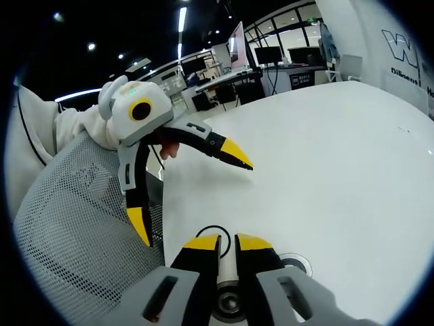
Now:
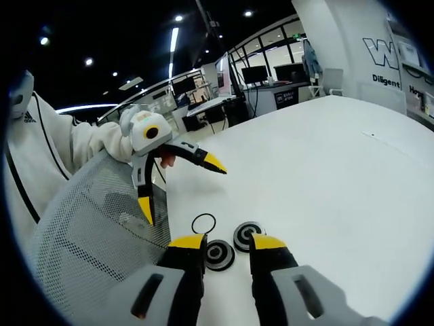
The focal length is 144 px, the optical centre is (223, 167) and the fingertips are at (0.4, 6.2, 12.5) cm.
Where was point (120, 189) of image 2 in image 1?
[106, 184]
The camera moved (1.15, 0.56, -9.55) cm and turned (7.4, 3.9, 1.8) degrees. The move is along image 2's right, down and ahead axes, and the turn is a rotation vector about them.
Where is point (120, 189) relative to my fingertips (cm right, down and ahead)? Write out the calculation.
In image 1: (106, 184)
Lens distortion: too large to triangulate
Estimated depth ≈ 23.7 cm
Right of the camera ≈ -21.0 cm
Down from the camera ≈ 4.5 cm
Offset = (right, down, depth) - fingertips = (-21.0, 4.5, 23.7) - (0.4, 6.2, 12.5) = (-21.4, -1.7, 11.2) cm
If I closed now, would that point be between the fingertips? no
